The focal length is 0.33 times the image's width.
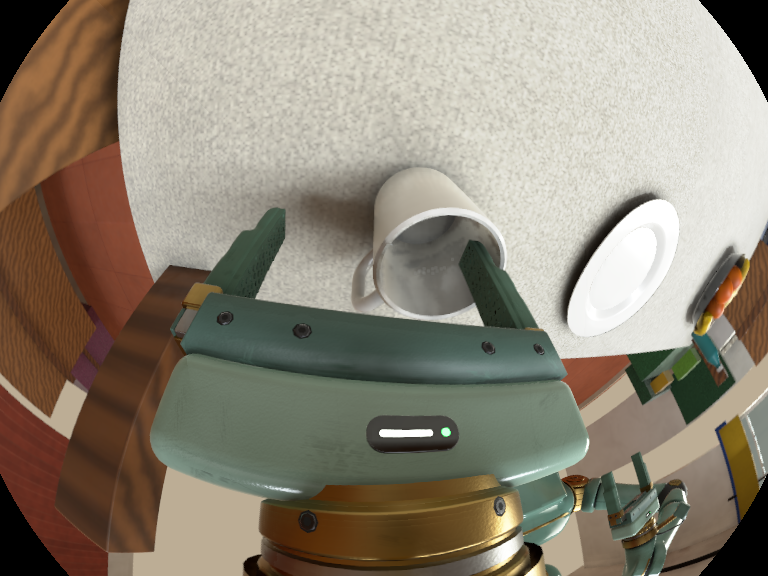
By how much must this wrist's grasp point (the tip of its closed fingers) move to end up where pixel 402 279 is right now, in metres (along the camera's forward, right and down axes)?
(0.038, 0.017, 0.024)

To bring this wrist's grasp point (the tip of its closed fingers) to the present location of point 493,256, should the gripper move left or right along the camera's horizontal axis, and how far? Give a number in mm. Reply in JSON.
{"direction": "right", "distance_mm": 72}

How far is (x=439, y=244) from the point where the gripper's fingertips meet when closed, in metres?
0.091

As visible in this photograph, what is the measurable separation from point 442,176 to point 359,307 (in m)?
0.114

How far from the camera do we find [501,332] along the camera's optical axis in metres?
0.073

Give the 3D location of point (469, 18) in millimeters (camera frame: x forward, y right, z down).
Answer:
(107, 64, -201)

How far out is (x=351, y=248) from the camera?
241 millimetres

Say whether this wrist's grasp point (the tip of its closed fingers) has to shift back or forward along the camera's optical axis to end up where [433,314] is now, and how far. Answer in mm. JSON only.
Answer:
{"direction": "forward", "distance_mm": 19}

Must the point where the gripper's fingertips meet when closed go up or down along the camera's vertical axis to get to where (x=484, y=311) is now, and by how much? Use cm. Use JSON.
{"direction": "down", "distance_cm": 4.3}

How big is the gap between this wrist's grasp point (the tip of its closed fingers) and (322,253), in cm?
10.9

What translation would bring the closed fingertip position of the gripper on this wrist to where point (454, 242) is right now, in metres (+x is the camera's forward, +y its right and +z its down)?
(0.059, 0.063, -0.008)

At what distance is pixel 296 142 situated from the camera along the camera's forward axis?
0.568 feet

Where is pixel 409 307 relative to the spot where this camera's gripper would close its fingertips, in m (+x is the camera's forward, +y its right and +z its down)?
(0.018, 0.020, 0.043)

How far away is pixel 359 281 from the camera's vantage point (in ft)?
0.667

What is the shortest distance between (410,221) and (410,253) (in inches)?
3.91

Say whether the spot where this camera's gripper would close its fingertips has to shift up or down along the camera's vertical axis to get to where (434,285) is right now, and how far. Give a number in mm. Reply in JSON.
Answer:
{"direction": "down", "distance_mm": 29}

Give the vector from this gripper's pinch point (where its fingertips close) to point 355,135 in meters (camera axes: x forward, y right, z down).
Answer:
(0.024, -0.019, -0.087)

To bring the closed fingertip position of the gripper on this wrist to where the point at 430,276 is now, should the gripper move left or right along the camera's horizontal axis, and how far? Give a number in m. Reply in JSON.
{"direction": "right", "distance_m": 0.040}

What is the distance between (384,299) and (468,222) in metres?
0.094

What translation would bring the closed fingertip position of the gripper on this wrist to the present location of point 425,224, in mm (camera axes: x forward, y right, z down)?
(71, 40, -26)
